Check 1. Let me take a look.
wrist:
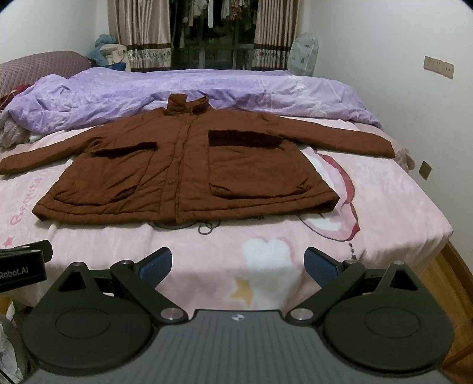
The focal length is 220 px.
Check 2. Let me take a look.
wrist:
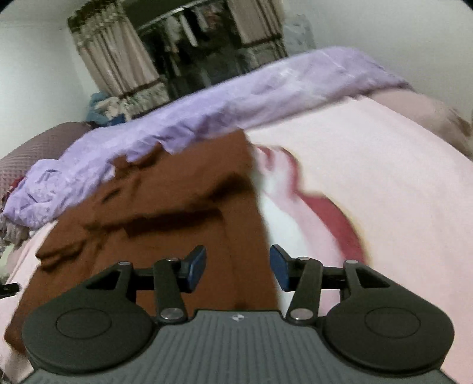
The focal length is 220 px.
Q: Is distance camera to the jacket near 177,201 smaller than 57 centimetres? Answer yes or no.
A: Yes
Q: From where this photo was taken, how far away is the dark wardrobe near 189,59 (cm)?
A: 295.3 centimetres
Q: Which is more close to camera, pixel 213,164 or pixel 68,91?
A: Pixel 213,164
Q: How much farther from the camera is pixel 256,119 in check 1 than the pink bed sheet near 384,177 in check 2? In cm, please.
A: 42.2 centimetres
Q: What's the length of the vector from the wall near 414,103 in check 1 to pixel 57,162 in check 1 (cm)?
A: 184.1 centimetres
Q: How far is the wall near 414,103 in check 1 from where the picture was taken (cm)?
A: 99.9 centimetres
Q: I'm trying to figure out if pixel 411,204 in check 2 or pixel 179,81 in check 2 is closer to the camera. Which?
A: Pixel 411,204 in check 2
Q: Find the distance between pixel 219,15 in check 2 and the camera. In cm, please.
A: 229.1 centimetres
